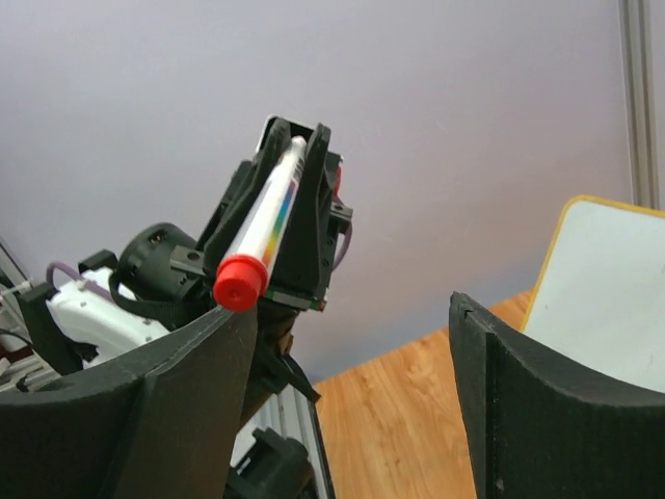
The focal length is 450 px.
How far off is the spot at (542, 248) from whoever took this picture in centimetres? 81.0
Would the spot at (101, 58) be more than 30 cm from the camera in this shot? Yes
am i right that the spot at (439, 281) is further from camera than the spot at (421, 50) Yes
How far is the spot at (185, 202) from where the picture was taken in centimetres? 67.8
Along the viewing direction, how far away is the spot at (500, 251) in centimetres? 79.5
